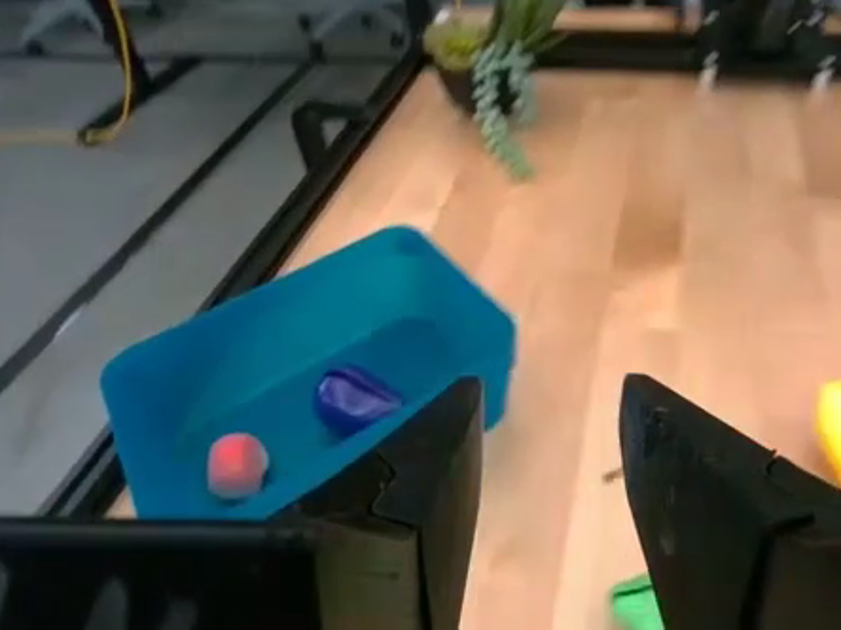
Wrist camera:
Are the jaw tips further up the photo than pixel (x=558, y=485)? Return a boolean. true
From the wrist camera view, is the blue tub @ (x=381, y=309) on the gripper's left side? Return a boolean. true
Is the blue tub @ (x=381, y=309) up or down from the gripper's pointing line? down
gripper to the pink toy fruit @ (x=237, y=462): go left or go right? left
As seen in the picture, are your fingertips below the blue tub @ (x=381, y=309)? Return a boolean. true
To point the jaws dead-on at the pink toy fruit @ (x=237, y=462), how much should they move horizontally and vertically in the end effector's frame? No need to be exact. 0.14 meters left, 0.13 meters down
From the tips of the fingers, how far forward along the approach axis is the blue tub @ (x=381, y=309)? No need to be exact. 0.27 meters
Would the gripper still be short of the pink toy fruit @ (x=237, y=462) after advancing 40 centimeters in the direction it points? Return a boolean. false
